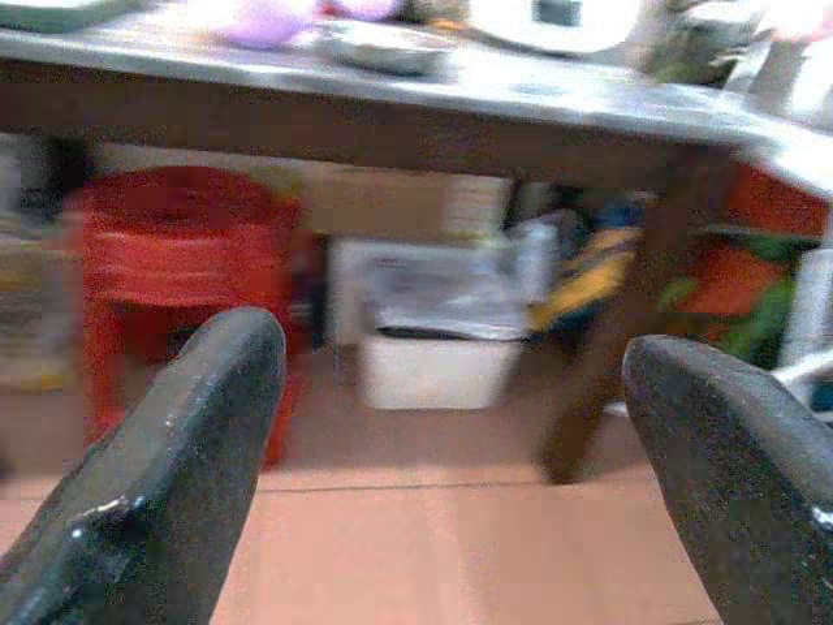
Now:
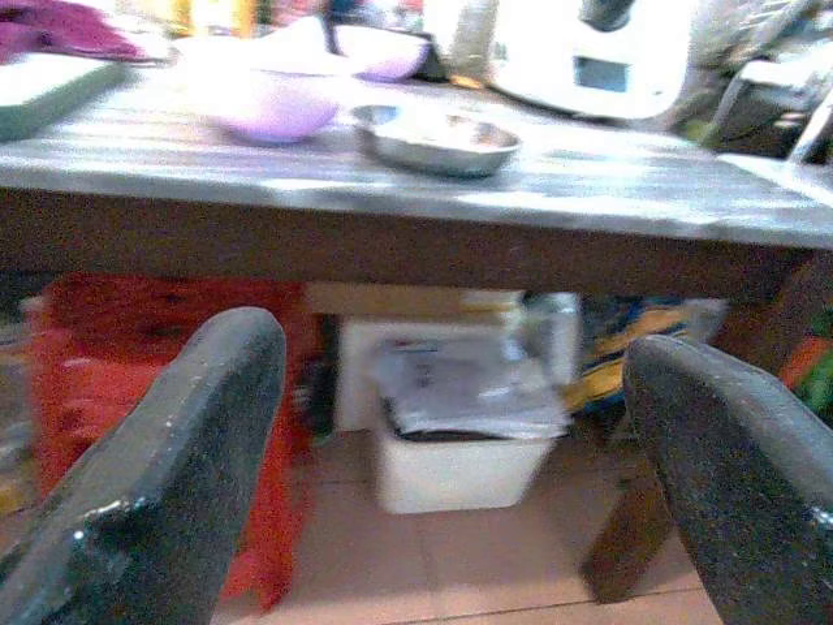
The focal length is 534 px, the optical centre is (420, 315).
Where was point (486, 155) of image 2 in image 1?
[417, 53]
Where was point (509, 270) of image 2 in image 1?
[439, 154]
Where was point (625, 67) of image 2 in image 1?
[579, 6]
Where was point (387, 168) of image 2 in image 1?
[345, 67]
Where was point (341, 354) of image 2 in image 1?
[333, 269]
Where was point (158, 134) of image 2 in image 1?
[169, 38]
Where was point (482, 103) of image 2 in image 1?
[451, 38]
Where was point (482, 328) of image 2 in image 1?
[459, 250]
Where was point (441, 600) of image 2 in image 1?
[412, 473]
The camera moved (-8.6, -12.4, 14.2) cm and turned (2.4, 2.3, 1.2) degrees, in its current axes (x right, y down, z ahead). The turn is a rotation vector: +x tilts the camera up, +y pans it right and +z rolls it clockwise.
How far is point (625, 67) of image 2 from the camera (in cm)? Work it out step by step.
Same point in image 1: (579, 6)
Lens distortion: small
Corrected for the turn = (579, 6) rotated by (-2.4, -2.3, -1.2) degrees = (547, 35)
Shift in x = 547 - 625 = -78 px
Pixels from centre = 547 - 420 = 127 px
Depth = (focal length * move right - pixels from centre * move ahead) / shift = (534 * (-8.6) - 127 * 14.2) / (-78) = (-4592.4 - 1803.4) / (-78) = -6395.8 / (-78) = 82.0 cm
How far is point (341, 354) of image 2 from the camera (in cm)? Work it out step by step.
Same point in image 1: (333, 269)
Lens distortion: small
Corrected for the turn = (333, 269) rotated by (-2.4, -2.3, -1.2) degrees = (310, 293)
Shift in y = 293 - 354 = -61 px
Pixels from centre = 293 - 315 = -22 px
Depth = (focal length * move down - pixels from centre * move ahead) / shift = (534 * (-12.4) - (-22) * 14.2) / (-61) = (-6621.6 - (-312.4)) / (-61) = -6309.2 / (-61) = 103.4 cm
